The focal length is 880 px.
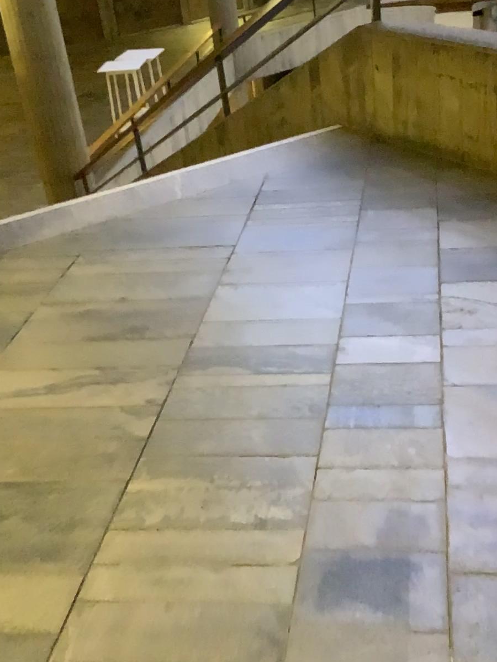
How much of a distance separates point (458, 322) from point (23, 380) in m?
1.31

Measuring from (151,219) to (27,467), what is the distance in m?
1.61

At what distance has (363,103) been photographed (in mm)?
4254

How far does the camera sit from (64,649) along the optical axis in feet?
5.76

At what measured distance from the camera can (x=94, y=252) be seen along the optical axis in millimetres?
3442

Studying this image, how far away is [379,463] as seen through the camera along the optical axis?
2.11m

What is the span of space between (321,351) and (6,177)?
1.90 metres

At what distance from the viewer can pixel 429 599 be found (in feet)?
5.67

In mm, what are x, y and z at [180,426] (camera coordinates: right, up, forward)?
(-177, -250, 2357)

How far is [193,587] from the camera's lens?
1848 mm

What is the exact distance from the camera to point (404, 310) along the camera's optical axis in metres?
2.74

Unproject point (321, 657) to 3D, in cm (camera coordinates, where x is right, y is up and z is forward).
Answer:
(14, -60, 165)

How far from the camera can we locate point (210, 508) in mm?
2055

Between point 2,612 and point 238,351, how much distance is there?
1046 millimetres

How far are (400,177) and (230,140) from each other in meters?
1.06

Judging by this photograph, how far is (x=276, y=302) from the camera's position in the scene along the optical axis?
9.50ft

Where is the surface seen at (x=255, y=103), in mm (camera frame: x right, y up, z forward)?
(37, 1274, 4874)
